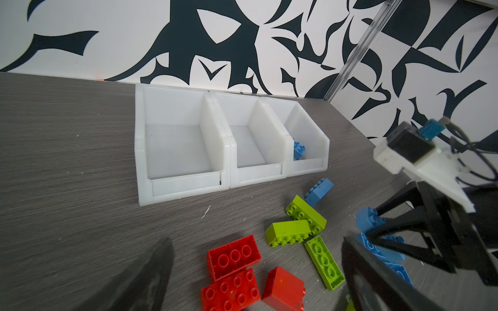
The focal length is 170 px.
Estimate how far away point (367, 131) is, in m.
0.74
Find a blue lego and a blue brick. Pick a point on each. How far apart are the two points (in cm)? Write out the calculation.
Blue lego: pixel (315, 195), depth ~ 33.3 cm
Blue brick: pixel (369, 220), depth ~ 24.1 cm
Gap across the image ~ 4.4 cm
Depth gap = 33.3 - 24.1 = 9.2 cm
Straight-line distance = sqrt(gap across the image**2 + depth gap**2) = sqrt(4.4**2 + 9.2**2) = 10.2 cm
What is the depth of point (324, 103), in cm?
79.1
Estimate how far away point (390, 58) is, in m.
0.66
